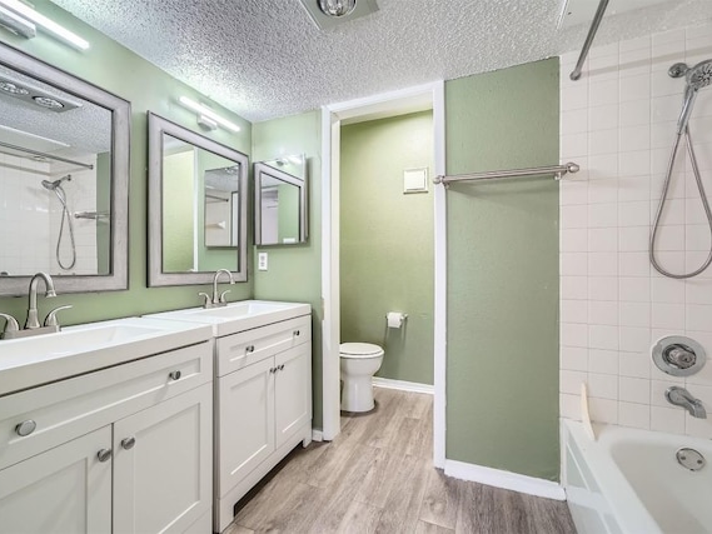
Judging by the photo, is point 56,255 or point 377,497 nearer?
point 56,255

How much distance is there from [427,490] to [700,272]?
1558mm

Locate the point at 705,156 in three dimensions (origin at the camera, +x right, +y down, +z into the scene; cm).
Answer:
(147, -46, 139)

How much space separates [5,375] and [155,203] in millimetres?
1048

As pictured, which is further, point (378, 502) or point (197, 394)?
point (378, 502)

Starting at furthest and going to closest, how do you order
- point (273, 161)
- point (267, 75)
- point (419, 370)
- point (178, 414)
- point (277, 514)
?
1. point (419, 370)
2. point (273, 161)
3. point (267, 75)
4. point (277, 514)
5. point (178, 414)

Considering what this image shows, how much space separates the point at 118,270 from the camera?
55.2 inches

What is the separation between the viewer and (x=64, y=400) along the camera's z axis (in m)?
0.82

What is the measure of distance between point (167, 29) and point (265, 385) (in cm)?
169

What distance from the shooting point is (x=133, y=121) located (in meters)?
1.49

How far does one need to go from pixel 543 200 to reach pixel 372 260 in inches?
61.7

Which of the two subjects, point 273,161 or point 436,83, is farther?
point 273,161

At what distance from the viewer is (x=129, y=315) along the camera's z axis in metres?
1.46

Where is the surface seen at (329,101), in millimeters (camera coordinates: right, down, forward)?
(-170, -1043, 2005)

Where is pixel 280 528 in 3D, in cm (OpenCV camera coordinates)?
(-32, 111, 134)

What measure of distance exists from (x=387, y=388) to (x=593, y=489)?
6.15 feet

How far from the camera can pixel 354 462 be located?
5.97ft

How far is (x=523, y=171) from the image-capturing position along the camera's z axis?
155 cm

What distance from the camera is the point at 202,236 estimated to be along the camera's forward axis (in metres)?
1.86

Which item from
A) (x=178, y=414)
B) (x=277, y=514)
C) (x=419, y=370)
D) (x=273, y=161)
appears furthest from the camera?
(x=419, y=370)

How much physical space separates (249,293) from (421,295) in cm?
143

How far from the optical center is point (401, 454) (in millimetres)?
1906

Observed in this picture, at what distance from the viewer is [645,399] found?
1461mm
